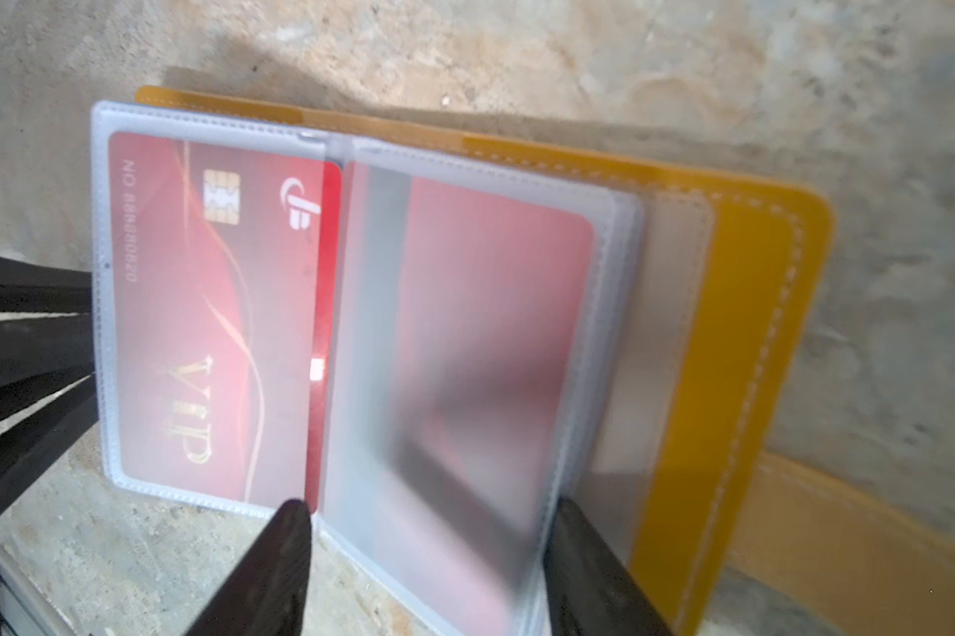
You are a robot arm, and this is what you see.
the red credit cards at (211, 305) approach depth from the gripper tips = 0.038 metres.
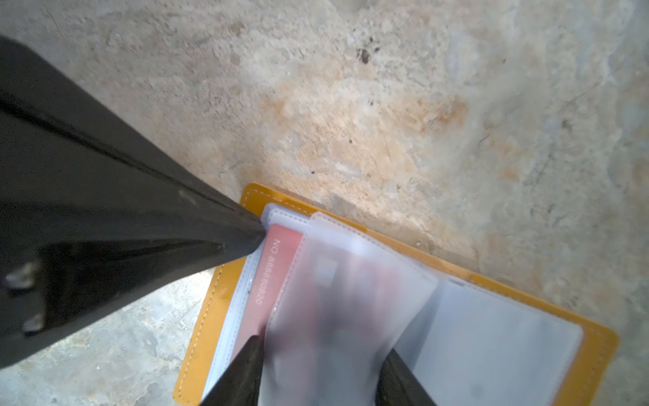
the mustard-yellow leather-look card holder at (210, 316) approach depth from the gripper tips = 0.017 metres.
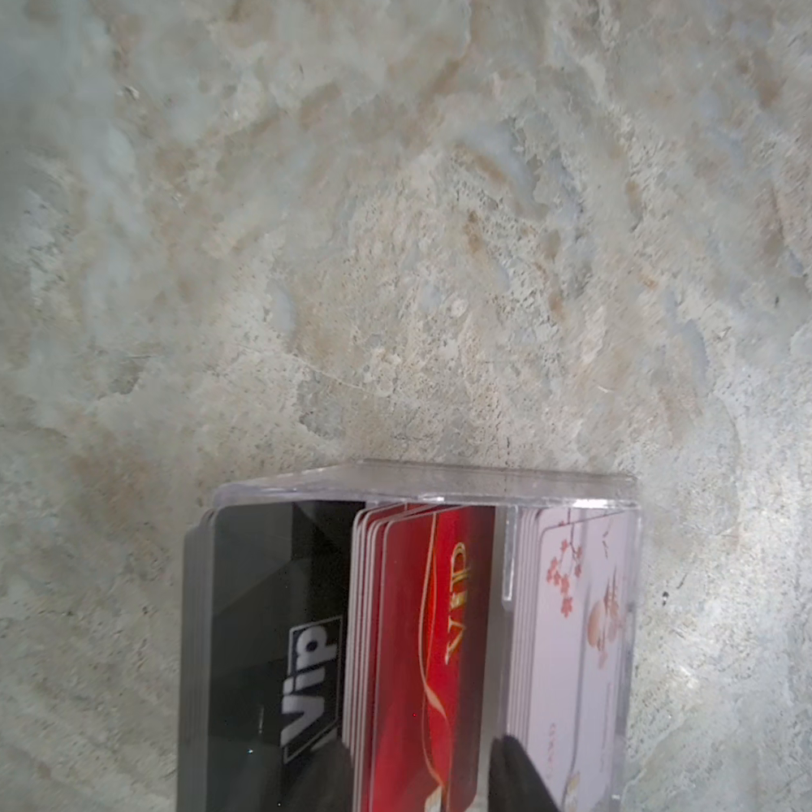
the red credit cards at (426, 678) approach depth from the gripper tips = 0.035 metres.
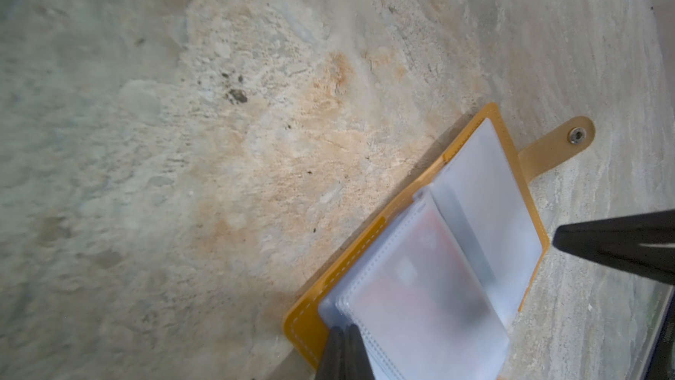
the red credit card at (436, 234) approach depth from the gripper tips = 0.034 metres.
